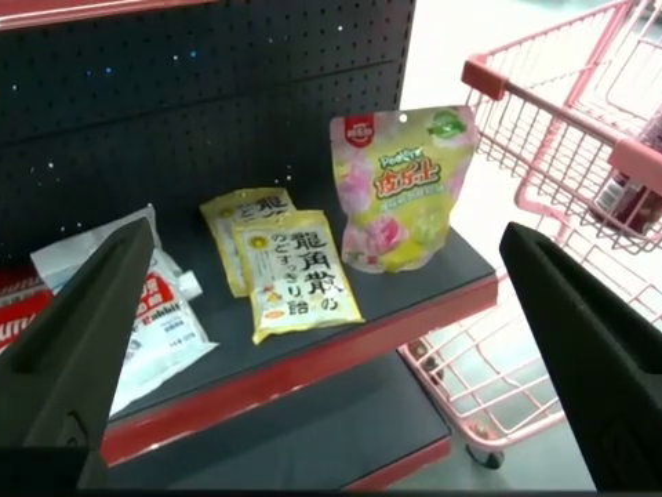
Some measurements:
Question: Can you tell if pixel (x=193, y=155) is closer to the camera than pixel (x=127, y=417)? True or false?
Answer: False.

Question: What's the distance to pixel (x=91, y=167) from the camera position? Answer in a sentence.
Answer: I'd estimate 561 mm.

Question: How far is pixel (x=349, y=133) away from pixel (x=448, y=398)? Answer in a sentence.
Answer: My estimate is 590 mm.

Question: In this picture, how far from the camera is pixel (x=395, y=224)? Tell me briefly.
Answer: 564 mm.

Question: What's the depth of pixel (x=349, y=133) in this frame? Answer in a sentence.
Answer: Its depth is about 514 mm.

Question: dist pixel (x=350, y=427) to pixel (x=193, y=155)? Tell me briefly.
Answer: About 576 mm.

